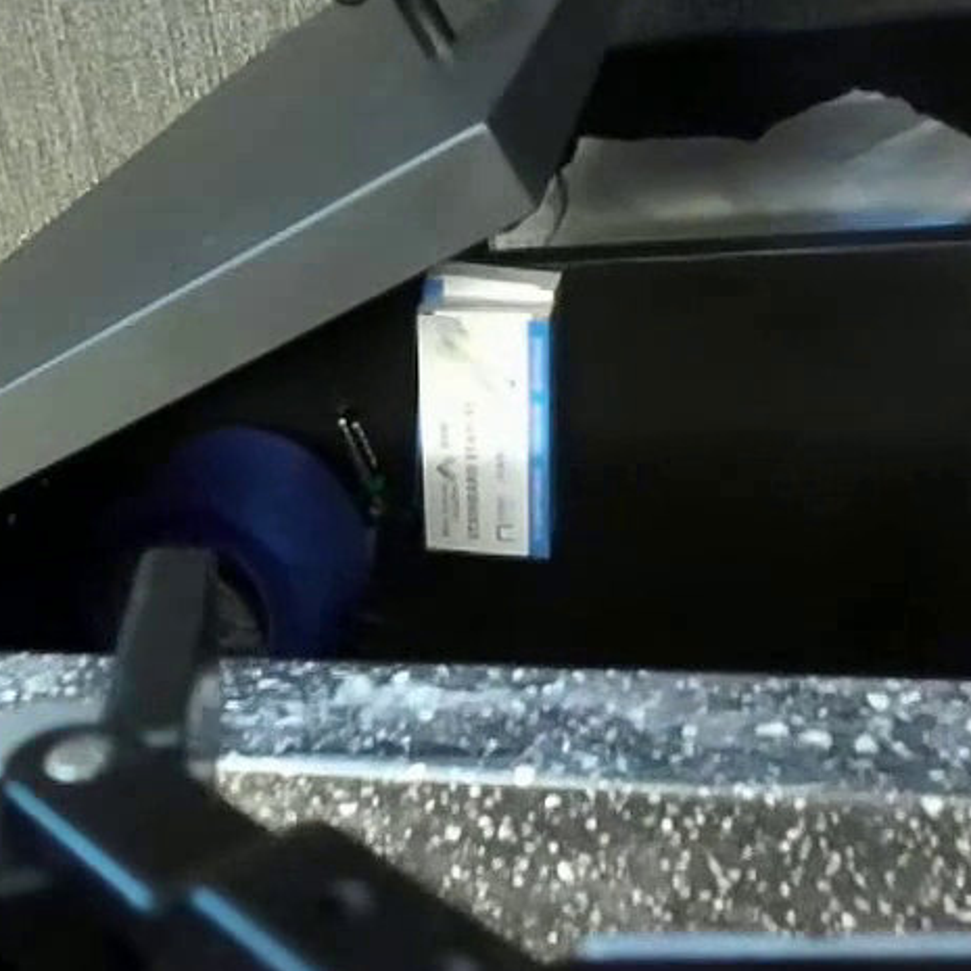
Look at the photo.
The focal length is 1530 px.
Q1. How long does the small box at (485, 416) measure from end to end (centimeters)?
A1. 12.9 centimetres

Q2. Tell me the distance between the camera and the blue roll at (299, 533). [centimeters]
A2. 66.3 centimetres

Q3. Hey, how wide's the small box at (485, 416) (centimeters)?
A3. 5.6 centimetres

